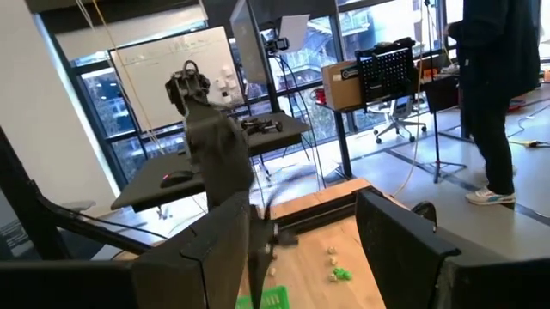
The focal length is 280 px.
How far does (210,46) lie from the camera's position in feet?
9.801

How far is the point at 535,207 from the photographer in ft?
6.052

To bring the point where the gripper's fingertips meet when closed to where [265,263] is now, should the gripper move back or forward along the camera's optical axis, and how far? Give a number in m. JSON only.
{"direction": "forward", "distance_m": 0.265}

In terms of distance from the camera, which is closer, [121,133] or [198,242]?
[198,242]

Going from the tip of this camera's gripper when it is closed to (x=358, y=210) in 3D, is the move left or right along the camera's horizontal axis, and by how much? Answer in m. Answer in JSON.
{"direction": "right", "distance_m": 0.018}

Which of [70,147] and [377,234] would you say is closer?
[377,234]

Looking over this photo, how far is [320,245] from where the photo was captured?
61.6cm

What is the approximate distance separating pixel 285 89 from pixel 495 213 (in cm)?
247.8

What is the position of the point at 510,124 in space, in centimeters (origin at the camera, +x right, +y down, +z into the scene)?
(263.7, -34.7, 315.6)

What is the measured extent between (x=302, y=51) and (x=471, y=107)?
218.5cm

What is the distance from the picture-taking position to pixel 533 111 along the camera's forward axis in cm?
337.0

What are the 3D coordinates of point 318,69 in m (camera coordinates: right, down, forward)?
(0.485, -1.082, 3.568)

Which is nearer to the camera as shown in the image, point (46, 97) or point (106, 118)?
point (46, 97)

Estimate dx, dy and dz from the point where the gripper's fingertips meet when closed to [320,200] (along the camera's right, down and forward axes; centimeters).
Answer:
(10.1, 11.1, 67.7)

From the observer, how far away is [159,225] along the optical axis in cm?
273.6

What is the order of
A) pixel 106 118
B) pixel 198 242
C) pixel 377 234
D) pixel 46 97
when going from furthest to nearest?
pixel 106 118 > pixel 46 97 > pixel 377 234 > pixel 198 242

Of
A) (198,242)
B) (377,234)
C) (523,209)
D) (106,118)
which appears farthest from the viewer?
(106,118)

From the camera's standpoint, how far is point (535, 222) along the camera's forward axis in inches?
67.94

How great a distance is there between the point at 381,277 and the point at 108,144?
385.3 centimetres

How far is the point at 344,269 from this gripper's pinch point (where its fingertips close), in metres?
0.475

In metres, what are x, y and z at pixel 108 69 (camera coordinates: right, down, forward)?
(-1.934, -0.960, 3.105)

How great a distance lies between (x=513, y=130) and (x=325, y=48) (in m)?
2.304

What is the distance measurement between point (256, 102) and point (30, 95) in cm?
230.2

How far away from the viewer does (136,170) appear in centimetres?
344.8

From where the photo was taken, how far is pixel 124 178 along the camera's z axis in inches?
134.62

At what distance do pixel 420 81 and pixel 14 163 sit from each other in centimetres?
264.7

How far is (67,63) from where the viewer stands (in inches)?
118.09
